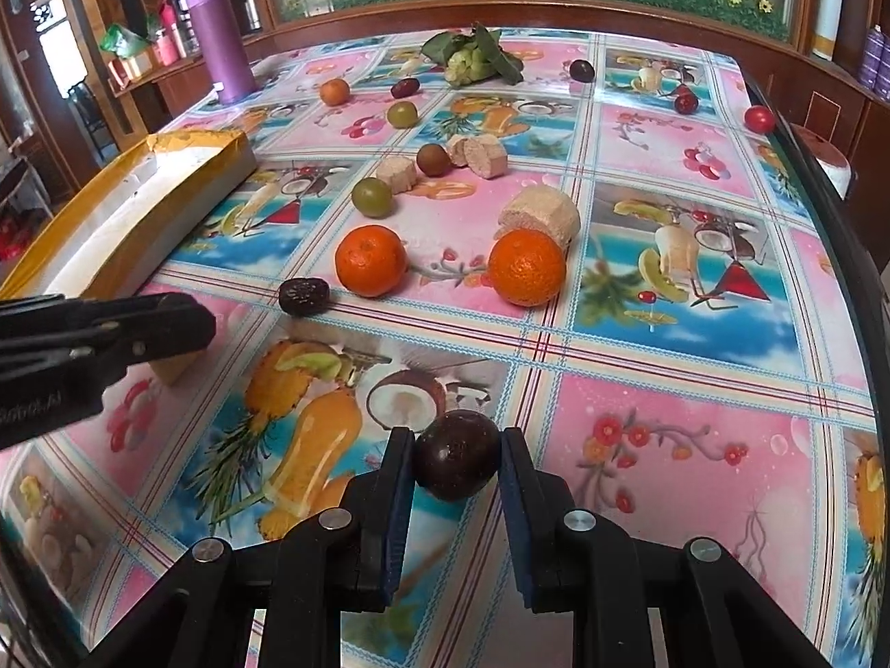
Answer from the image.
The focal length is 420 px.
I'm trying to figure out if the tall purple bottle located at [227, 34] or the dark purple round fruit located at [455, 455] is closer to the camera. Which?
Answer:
the dark purple round fruit
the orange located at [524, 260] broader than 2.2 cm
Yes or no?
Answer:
yes
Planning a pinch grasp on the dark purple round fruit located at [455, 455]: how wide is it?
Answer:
~2.6 cm
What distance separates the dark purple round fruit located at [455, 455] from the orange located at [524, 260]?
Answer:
~9.7 cm
